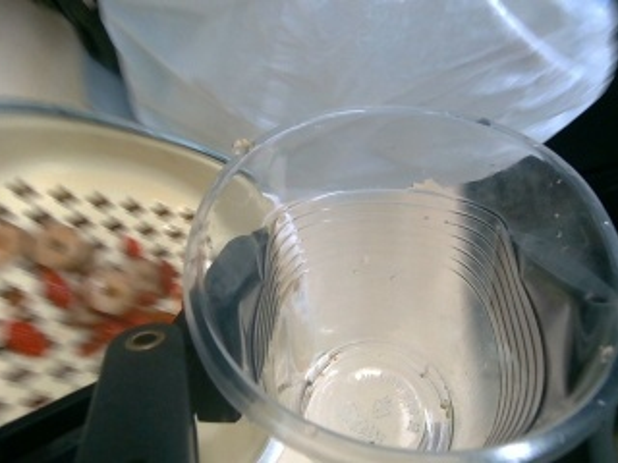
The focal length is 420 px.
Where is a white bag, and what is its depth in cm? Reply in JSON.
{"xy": [354, 58], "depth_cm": 15.6}
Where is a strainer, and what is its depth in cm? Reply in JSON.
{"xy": [35, 290], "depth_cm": 14.9}
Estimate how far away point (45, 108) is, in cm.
14.0
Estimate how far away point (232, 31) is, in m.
0.166
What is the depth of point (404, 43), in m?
0.147
